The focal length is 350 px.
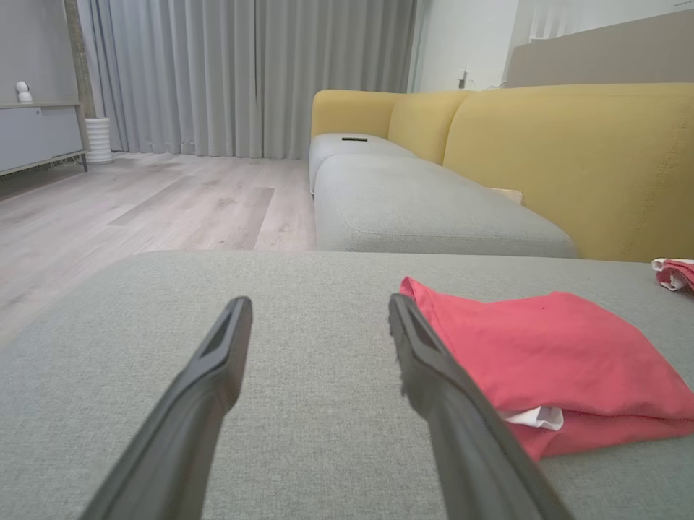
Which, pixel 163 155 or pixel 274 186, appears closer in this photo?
pixel 274 186

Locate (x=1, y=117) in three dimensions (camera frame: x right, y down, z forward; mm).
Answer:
(-1896, -794, 1746)

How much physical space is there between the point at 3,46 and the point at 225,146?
1892mm

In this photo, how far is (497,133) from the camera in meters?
1.303

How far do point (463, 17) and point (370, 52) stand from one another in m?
1.363

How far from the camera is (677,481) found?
23.3 centimetres

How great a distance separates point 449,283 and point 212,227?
145.7cm

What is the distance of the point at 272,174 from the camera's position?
9.795ft

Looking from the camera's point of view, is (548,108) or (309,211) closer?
(548,108)

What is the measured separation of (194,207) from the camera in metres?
1.952

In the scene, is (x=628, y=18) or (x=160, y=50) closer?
(x=628, y=18)

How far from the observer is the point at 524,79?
1709 mm

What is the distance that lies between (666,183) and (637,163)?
0.216 ft

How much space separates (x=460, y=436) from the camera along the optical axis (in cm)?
6.4

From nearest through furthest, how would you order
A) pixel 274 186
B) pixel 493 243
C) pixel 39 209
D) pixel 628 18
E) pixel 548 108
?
1. pixel 493 243
2. pixel 548 108
3. pixel 628 18
4. pixel 39 209
5. pixel 274 186

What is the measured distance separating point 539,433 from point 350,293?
0.224m

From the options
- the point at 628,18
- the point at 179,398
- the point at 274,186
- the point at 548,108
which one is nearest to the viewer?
the point at 179,398

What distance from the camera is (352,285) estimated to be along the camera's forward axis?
424mm

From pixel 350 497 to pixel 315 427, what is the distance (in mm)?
50

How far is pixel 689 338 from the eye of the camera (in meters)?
0.375

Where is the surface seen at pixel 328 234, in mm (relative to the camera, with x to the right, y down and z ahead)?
(-49, -66, 923)

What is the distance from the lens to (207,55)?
11.043 feet

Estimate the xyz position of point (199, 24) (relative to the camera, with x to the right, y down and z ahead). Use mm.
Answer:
(-1385, -2232, 3255)
